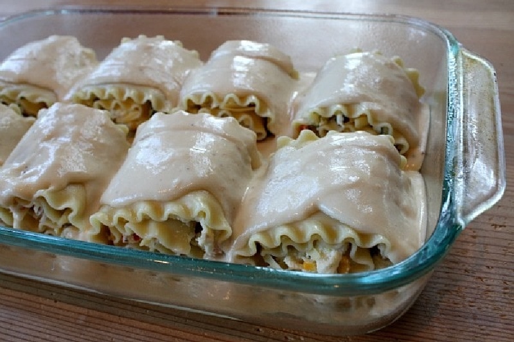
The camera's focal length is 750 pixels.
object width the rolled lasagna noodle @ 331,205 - 7.9 cm
